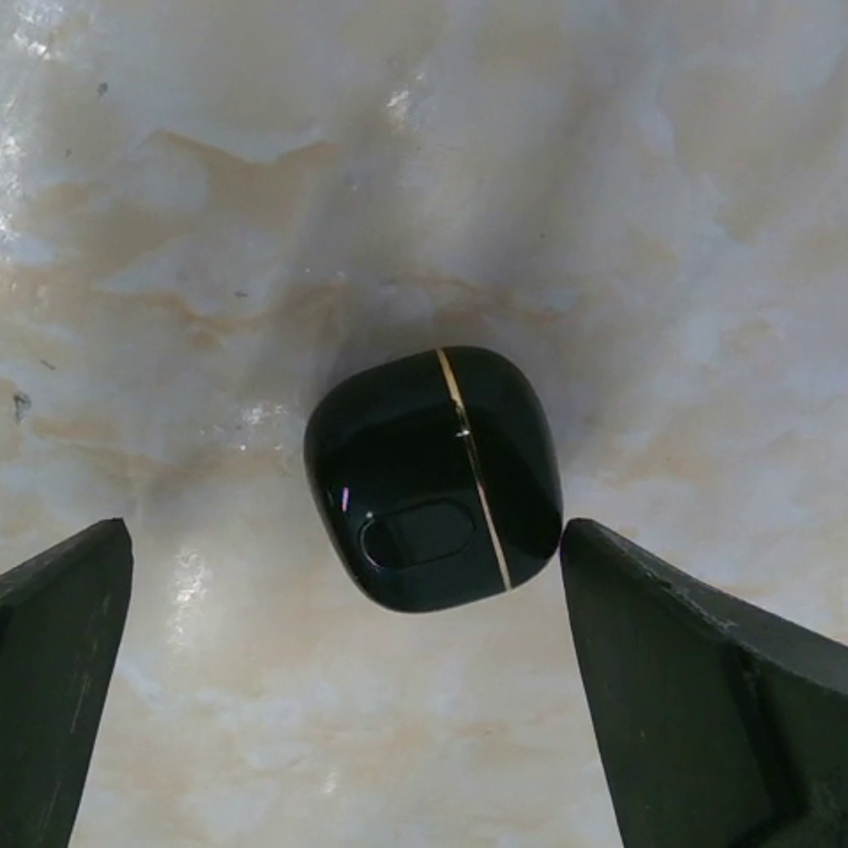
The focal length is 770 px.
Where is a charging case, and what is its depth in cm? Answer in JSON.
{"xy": [435, 479], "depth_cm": 13.4}
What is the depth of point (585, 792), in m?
0.23
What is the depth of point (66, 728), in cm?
11.4
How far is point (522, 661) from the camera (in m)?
0.19
